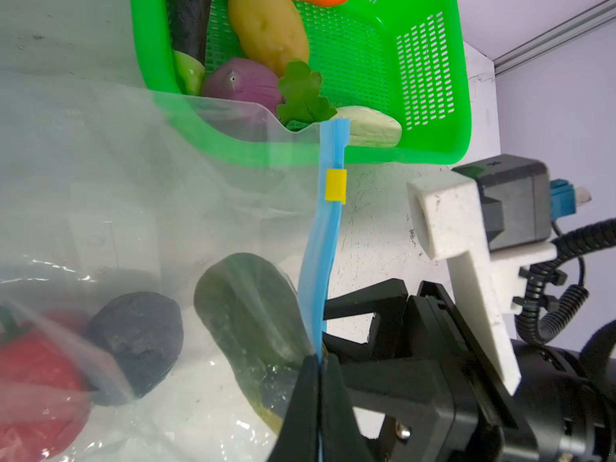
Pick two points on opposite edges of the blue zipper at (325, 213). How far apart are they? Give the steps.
Real span ≈ 8.0 cm
Edges: (308, 337), (338, 119)
Span in the image = √((338 − 308)² + (337 − 119)²) = 220 px
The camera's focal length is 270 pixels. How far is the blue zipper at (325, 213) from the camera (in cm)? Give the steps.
Distance = focal length × real span ÷ span in the image = 270 × 8.0 ÷ 220 = 9.8 cm
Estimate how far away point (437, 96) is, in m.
0.370
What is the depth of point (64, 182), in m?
0.197
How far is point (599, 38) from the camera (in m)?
0.534
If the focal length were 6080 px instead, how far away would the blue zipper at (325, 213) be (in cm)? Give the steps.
Distance = focal length × real span ÷ span in the image = 6080 × 8.0 ÷ 220 = 221.1 cm
